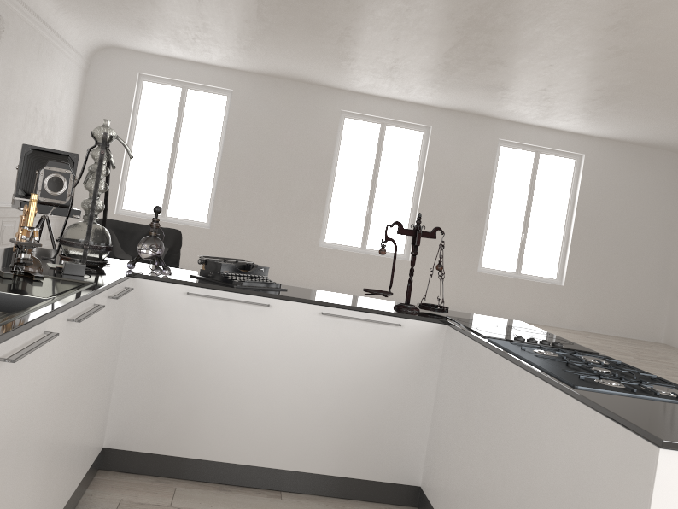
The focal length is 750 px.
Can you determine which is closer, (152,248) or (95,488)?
(95,488)

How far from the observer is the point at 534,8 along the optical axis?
304 inches

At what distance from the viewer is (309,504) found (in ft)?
11.2

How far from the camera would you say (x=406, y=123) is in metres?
14.5

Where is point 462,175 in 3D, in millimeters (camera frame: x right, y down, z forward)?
(2385, -1529, 14507)

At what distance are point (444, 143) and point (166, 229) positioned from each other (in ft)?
27.1

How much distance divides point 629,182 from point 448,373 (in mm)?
12804

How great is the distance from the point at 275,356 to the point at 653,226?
13310 mm

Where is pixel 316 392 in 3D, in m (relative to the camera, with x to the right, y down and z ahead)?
(-0.10, 0.63, 3.50)

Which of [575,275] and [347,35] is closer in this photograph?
[347,35]

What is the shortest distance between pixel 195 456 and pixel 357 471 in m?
0.74

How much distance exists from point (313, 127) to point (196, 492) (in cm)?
1135

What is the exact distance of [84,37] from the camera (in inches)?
493

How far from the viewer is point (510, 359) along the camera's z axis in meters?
2.67

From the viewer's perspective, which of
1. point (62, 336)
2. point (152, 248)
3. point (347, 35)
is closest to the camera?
point (62, 336)

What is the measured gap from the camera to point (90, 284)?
106 inches

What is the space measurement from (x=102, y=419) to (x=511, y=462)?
173cm

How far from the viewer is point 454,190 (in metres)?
14.5

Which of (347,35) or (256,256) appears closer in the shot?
(347,35)

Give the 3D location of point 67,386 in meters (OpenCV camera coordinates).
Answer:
(-0.86, 0.41, 2.41)

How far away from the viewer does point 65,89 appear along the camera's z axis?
12.5 meters

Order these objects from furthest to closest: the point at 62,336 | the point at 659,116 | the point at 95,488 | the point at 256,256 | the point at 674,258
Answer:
1. the point at 674,258
2. the point at 256,256
3. the point at 659,116
4. the point at 95,488
5. the point at 62,336

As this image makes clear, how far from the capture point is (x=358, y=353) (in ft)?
11.5
